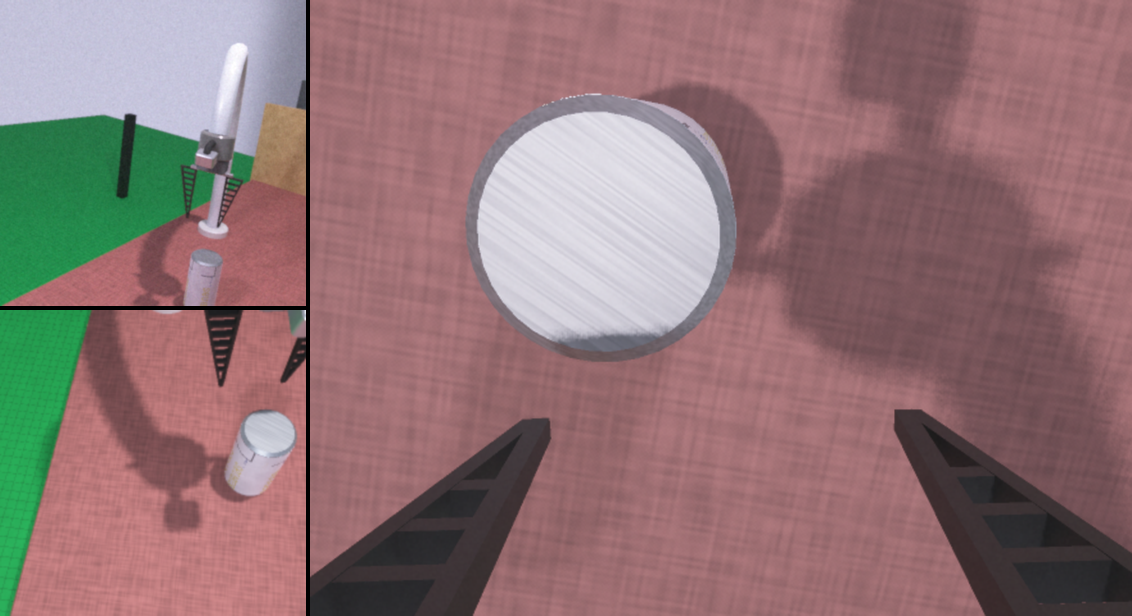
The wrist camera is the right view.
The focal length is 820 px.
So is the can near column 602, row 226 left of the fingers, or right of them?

Left, no doubt.

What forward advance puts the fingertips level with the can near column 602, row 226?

2.3 inches in the pointing direction.

